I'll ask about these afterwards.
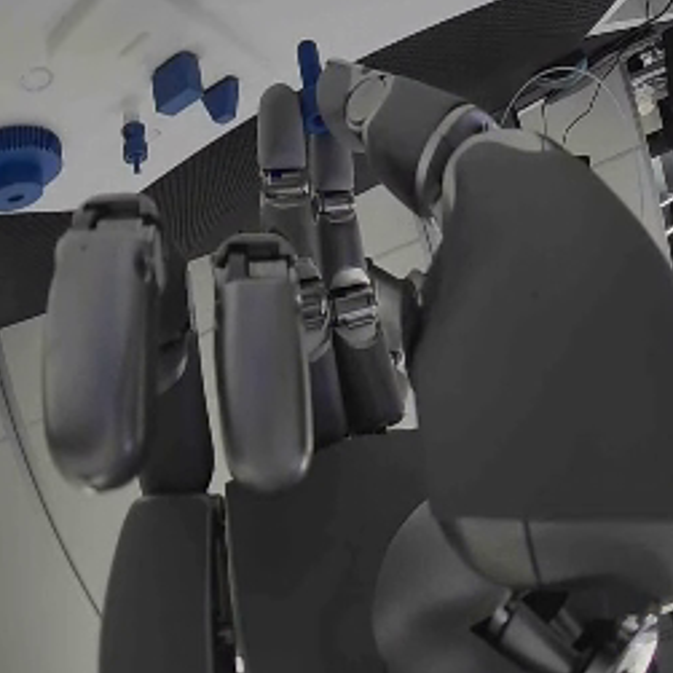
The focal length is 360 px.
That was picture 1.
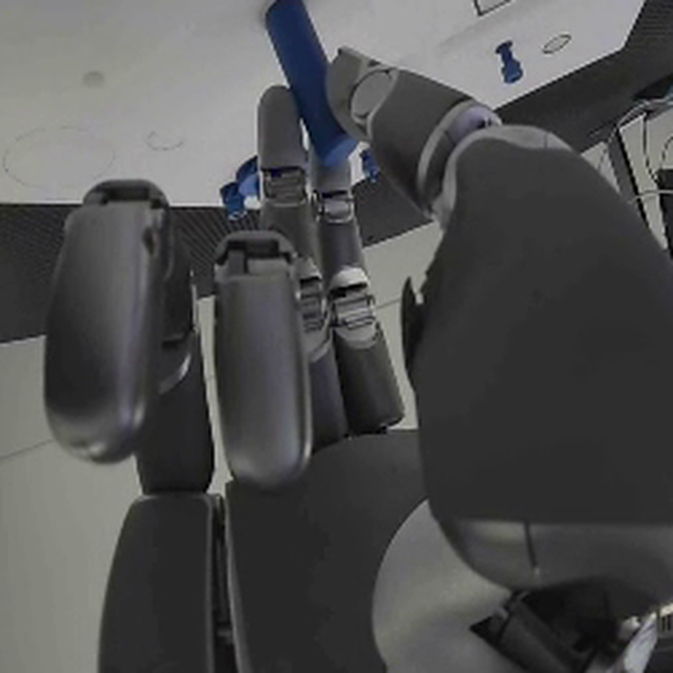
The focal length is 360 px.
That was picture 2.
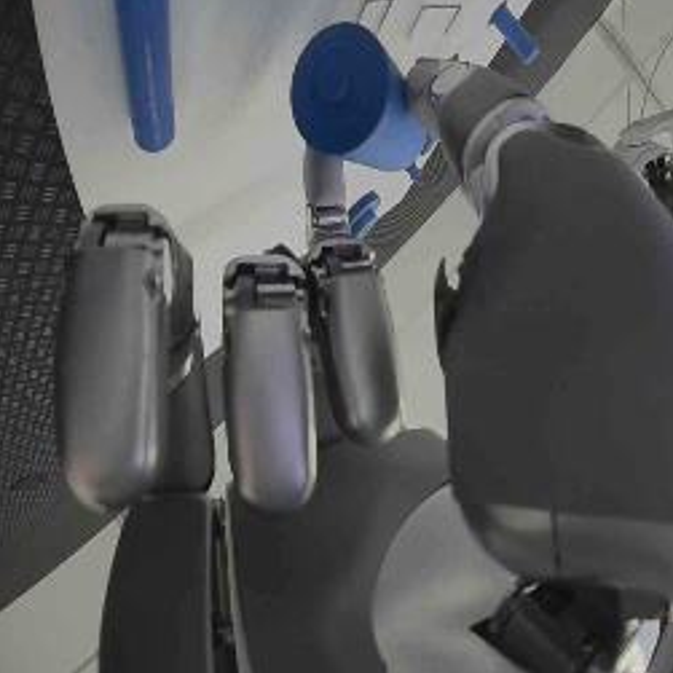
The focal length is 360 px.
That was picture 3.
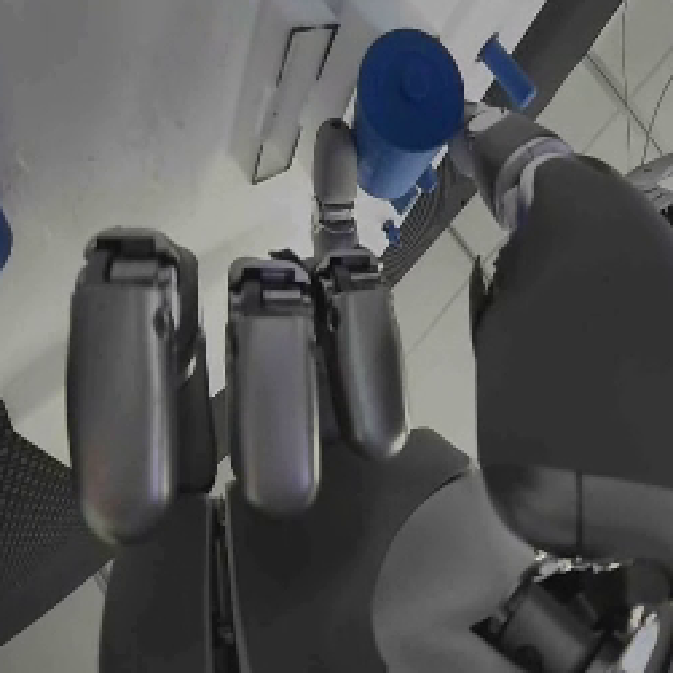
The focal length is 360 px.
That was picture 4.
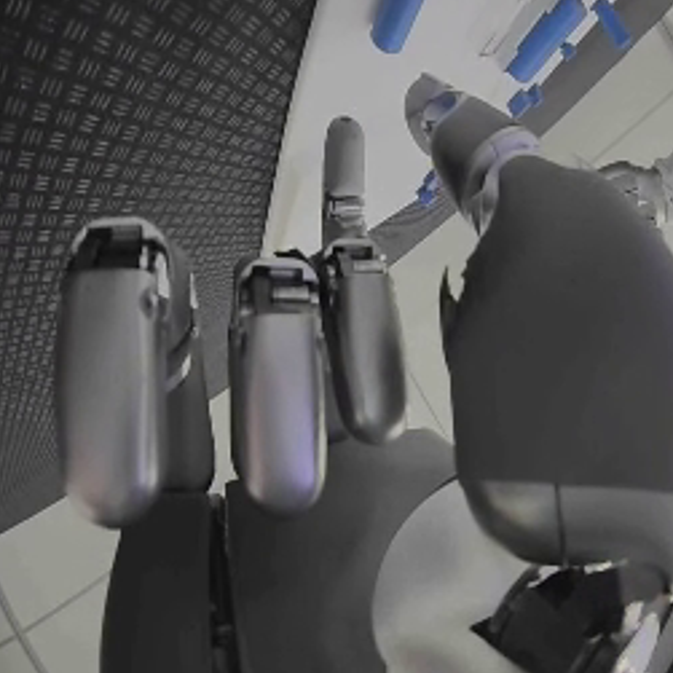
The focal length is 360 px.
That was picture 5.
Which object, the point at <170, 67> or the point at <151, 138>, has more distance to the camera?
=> point at <151, 138>
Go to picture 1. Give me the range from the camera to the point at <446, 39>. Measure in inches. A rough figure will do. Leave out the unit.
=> 10
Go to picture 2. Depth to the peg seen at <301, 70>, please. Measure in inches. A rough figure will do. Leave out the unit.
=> 4
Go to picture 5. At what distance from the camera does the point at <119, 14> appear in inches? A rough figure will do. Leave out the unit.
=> 3
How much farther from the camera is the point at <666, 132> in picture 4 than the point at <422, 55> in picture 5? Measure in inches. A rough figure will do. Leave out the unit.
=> 27
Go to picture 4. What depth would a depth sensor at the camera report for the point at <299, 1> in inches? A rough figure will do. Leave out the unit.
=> 3
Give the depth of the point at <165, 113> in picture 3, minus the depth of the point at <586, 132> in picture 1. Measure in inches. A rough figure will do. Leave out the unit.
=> -34
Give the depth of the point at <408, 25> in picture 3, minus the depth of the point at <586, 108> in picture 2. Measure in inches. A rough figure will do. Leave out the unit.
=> -11
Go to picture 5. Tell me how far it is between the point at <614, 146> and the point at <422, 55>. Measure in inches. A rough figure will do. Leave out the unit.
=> 60
